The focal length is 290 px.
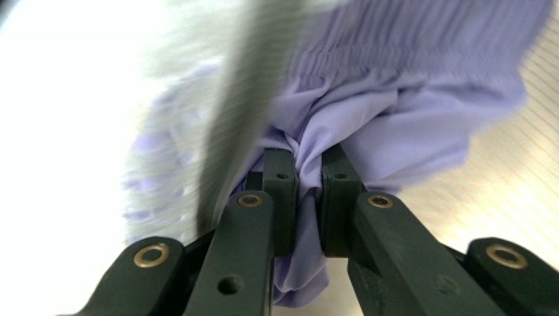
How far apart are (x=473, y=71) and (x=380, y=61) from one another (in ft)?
0.142

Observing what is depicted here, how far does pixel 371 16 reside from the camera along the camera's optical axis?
0.107m

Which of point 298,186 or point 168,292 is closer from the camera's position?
point 168,292

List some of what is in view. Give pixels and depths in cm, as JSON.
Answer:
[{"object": "pleated lilac cloth", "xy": [397, 99], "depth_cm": 11.4}]

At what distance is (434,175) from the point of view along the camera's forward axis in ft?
0.420

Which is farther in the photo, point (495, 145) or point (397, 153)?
point (495, 145)

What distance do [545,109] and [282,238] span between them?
6.14 inches

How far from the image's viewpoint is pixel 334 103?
0.335ft

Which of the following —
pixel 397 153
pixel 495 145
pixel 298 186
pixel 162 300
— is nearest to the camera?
pixel 162 300

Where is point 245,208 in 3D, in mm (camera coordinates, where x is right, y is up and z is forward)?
(-8, -12, 70)

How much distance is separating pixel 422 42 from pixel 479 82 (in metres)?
0.030

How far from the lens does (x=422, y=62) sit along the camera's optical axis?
0.390 ft

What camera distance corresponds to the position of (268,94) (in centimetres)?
10.0

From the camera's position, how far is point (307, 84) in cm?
10.3

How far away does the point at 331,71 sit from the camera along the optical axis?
0.105 metres

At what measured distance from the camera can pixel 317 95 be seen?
10.1cm

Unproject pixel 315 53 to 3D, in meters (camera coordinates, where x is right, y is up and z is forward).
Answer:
(0.013, 0.037, 0.102)

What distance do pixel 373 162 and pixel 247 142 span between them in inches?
1.85
